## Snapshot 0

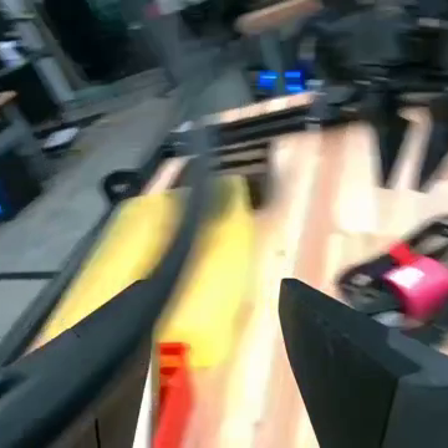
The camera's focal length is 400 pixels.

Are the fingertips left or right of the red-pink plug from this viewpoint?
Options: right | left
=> left
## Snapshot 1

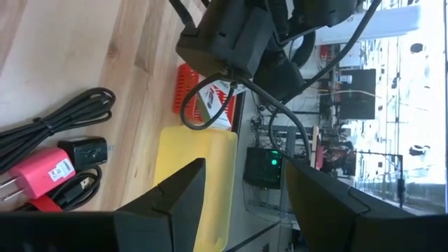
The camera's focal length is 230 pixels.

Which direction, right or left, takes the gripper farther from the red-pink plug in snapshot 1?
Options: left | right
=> right
